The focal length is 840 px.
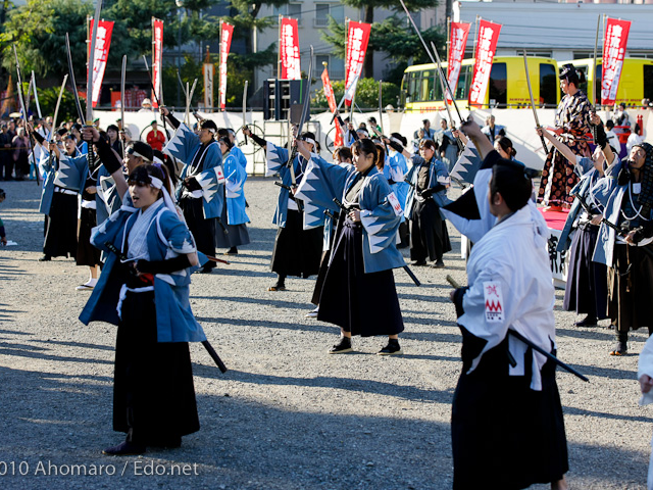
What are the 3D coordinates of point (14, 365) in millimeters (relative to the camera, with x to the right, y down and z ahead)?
(-2406, 933, 6454)

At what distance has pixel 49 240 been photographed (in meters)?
11.3

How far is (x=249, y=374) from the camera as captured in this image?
6.25 metres

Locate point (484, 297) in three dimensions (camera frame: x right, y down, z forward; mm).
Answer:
(616, 205, 3261)

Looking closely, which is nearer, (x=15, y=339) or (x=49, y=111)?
(x=15, y=339)

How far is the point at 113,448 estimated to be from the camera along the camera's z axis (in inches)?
177

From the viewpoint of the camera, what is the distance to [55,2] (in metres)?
37.7

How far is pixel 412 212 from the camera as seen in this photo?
11.6m

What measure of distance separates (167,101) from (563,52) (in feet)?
56.7

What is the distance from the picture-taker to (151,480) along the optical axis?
423 cm

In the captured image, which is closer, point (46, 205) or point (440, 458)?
point (440, 458)

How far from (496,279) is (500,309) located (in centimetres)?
12

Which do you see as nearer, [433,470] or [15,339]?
[433,470]

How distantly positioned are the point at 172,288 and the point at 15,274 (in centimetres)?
688

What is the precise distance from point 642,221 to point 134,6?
36699 mm

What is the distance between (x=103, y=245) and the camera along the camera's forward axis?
477 cm

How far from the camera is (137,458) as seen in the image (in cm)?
449

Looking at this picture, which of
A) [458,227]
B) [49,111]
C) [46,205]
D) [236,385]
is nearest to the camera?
[458,227]

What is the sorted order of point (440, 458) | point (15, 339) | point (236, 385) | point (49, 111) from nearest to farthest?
point (440, 458) → point (236, 385) → point (15, 339) → point (49, 111)

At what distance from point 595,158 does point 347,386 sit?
318 cm

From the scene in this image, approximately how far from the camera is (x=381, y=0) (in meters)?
36.2

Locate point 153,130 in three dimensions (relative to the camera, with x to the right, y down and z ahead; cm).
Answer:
(-423, -281, 2045)

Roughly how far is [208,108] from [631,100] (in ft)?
43.8
